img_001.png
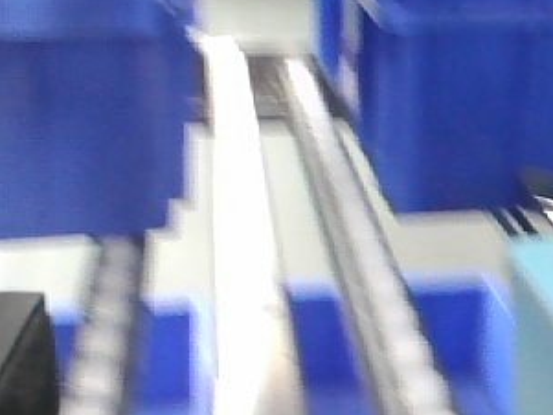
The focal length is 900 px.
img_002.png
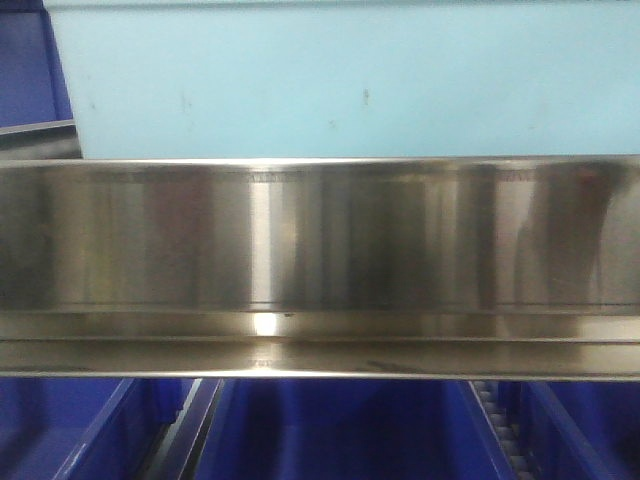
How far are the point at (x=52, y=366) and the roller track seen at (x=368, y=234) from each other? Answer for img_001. 20.7 in
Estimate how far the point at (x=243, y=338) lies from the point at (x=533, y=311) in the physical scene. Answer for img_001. 8.6 in
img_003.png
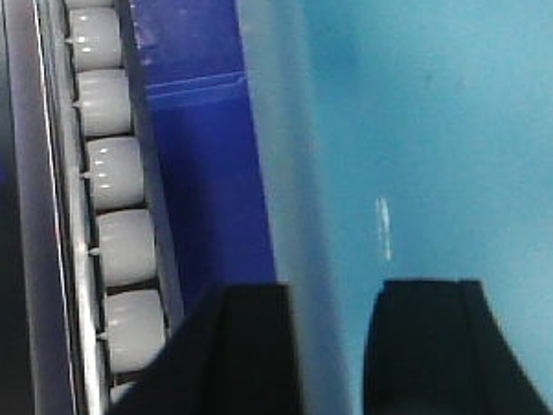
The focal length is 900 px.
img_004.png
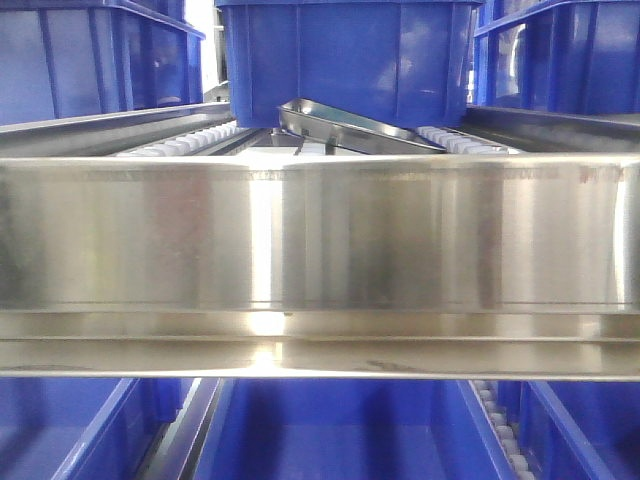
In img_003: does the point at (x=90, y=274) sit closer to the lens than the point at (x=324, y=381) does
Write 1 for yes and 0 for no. 0
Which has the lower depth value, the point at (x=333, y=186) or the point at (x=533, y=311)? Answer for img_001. the point at (x=533, y=311)
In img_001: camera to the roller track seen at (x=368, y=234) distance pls 25.2 in
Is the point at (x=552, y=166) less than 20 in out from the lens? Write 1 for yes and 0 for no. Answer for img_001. 0
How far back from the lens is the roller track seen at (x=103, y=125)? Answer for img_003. 16.3 in
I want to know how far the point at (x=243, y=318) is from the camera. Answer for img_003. 4.1 in
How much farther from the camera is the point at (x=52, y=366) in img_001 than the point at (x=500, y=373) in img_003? 1.2 in
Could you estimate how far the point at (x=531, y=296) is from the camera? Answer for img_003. 8.4 in
